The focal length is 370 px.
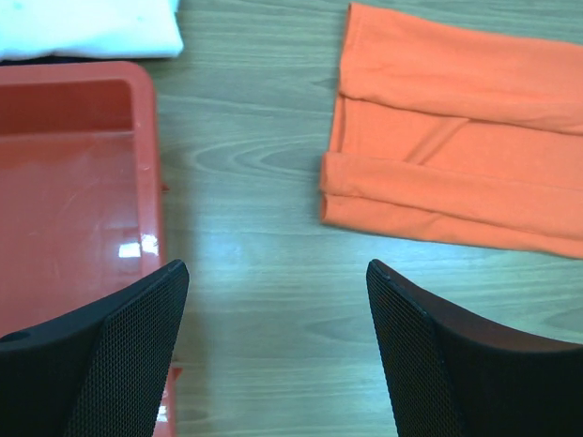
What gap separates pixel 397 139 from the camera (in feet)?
1.109

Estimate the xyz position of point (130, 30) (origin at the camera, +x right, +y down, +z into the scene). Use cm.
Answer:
(-12.4, -14.5, 28.1)

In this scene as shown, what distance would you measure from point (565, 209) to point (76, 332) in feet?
1.324

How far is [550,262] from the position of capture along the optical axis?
33.7 centimetres

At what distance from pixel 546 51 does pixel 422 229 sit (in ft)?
0.754

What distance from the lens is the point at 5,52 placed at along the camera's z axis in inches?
9.92

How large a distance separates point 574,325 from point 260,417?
29.1cm

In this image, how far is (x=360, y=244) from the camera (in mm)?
322

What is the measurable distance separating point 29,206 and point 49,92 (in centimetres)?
10.2

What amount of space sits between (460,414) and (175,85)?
0.332 meters

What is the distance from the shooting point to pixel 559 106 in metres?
0.355

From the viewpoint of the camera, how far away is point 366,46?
0.341 metres

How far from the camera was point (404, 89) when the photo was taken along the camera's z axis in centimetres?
34.0

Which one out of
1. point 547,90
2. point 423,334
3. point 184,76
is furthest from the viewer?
point 547,90

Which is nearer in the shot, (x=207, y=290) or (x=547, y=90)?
(x=207, y=290)

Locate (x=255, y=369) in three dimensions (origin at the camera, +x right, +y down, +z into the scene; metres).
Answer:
(-0.029, 0.123, 0.299)

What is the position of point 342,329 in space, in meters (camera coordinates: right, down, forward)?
(0.043, 0.094, 0.310)

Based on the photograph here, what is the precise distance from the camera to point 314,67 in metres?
0.343

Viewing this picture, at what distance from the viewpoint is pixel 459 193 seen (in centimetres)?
32.9

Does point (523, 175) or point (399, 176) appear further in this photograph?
point (523, 175)

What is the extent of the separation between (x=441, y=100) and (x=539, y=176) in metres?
0.119

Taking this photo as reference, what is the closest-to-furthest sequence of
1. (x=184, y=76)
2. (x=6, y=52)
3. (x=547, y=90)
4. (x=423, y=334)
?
(x=423, y=334)
(x=6, y=52)
(x=184, y=76)
(x=547, y=90)

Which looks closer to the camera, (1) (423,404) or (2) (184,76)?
(1) (423,404)
